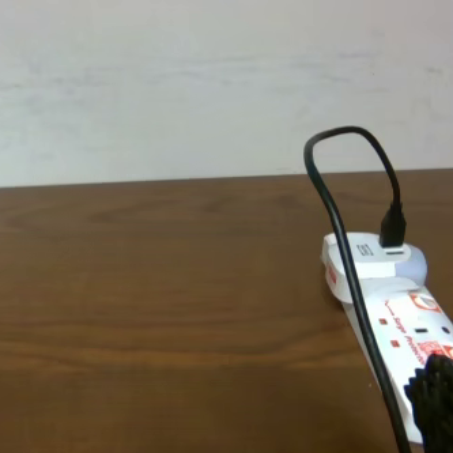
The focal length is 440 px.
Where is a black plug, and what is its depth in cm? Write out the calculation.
Pixel: (393, 229)
Opposite edges: (391, 246), (396, 203)
Size in pixels = sqrt((396 - 391)^2 + (246 - 203)^2) = 43 px
Actual size ≈ 3.3 cm
Depth = focal length * actual size / size in pixels = 440 * 3.3 / 43 = 33.8 cm
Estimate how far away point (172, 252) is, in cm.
45.7
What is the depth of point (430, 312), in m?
0.311
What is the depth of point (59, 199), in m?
0.594
